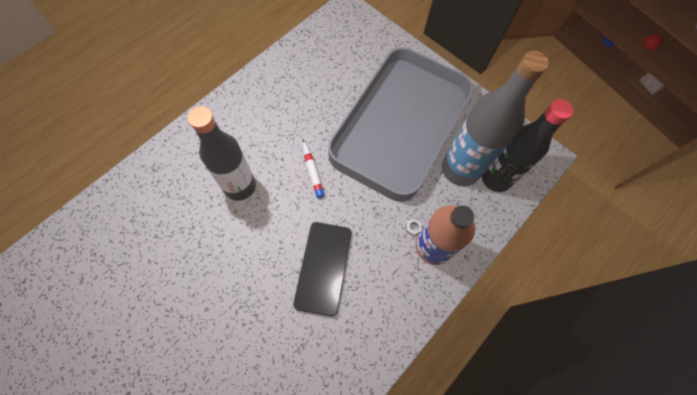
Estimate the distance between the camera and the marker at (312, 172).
28.7 inches
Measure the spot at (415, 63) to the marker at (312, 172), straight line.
12.9 inches
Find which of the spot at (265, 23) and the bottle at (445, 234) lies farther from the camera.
The spot at (265, 23)
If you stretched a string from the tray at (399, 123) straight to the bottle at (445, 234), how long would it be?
11.6 inches
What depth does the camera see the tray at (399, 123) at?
31.0 inches
